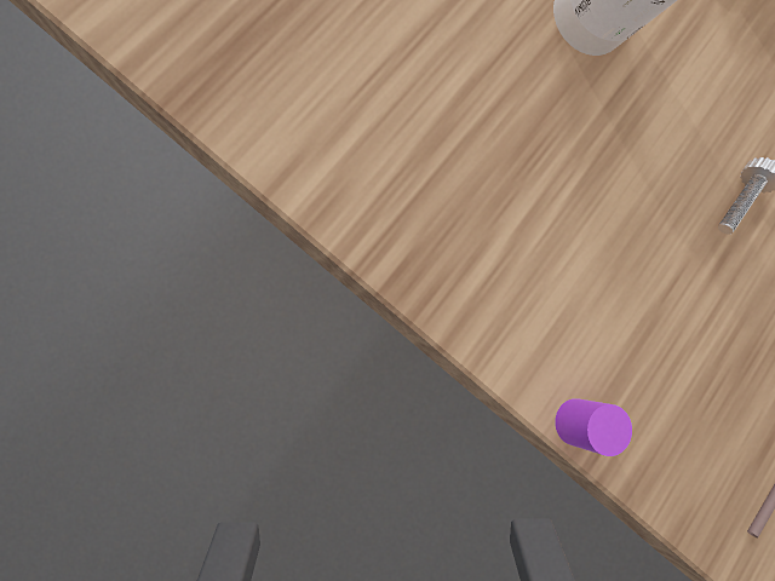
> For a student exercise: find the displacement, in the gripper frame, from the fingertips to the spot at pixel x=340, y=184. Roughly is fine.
2 centimeters to the left; 7 centimeters up; 14 centimeters forward
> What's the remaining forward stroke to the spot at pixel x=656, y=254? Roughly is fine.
~17 centimeters
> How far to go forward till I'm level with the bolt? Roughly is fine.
~18 centimeters
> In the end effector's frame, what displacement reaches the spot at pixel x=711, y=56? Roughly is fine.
18 centimeters to the right; 12 centimeters up; 22 centimeters forward
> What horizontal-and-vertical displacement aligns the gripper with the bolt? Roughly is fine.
19 centimeters to the right; 6 centimeters up
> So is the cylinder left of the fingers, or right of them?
Right
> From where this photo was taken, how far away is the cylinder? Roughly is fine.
~25 centimeters
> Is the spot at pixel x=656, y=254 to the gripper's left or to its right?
Right
